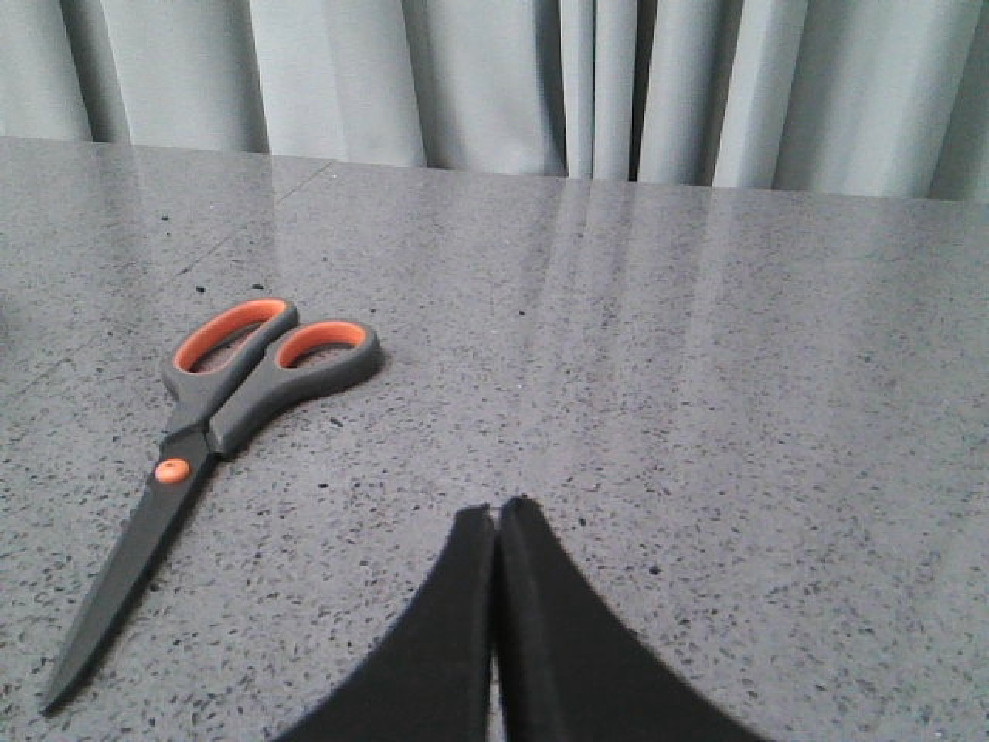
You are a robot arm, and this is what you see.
How much do the fingers need to go left or right to get in line with the scissors at (210,449) in mm? Reply in plain English. Measured left/right from the fingertips, the scissors at (210,449) sits 96 mm left.
how far in front of the tool tip is the scissors at (210,449), along the approach
(Unit: mm) Reply in plain English. Depth-wise, along the approach, the scissors at (210,449) lies in front of the fingers by 130 mm.
